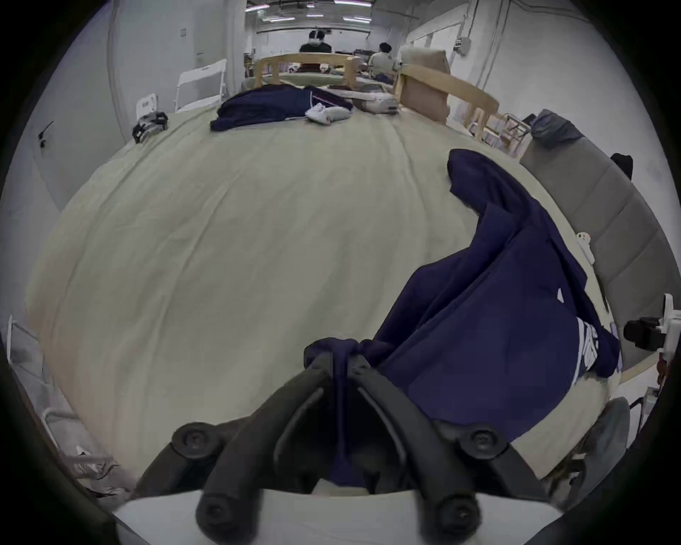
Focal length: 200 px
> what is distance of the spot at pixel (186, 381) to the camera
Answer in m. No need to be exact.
It's roughly 0.11 meters from the lens.
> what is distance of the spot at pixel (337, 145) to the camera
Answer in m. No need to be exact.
It's roughly 0.32 meters from the lens.
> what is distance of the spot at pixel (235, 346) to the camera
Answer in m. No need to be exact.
It's roughly 0.13 meters from the lens.
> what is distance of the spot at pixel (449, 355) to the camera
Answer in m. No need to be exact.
It's roughly 0.15 meters from the lens.
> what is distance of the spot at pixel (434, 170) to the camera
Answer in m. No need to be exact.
It's roughly 0.32 meters from the lens.
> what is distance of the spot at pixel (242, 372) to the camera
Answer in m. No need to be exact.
It's roughly 0.12 meters from the lens.
